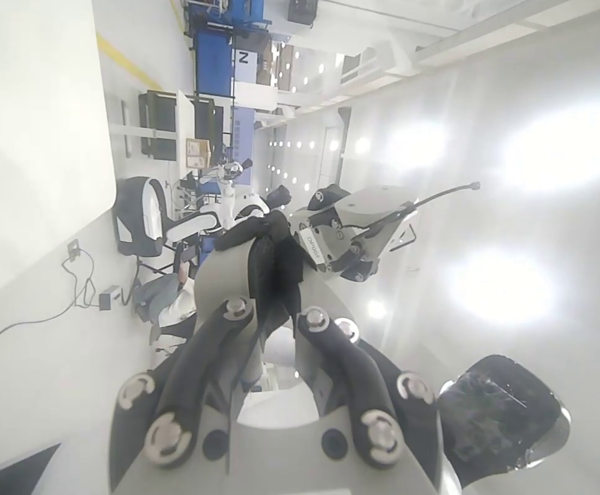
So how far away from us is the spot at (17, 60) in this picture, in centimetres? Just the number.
33.2
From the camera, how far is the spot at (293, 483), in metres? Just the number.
0.055
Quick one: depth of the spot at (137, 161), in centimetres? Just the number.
268.2
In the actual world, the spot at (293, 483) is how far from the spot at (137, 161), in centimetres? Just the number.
323.8
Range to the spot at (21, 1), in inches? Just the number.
13.3
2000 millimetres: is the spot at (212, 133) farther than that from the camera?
Yes.
